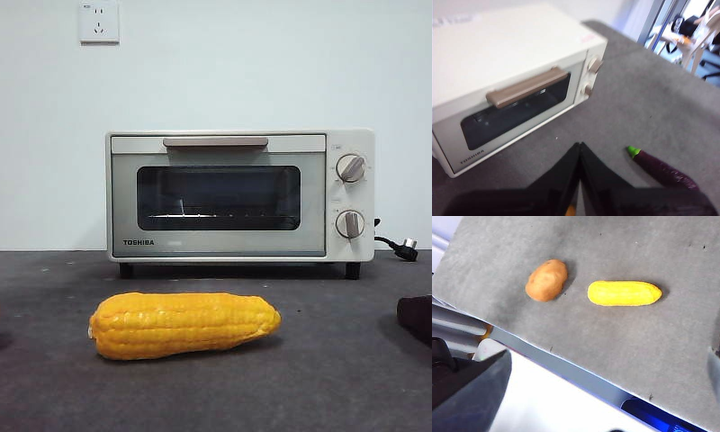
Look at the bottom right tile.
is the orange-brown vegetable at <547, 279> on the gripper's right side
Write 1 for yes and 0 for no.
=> 0
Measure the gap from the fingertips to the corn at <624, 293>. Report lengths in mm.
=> My estimate: 338 millimetres.
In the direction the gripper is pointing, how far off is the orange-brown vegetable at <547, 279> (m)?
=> Roughly 0.415 metres.
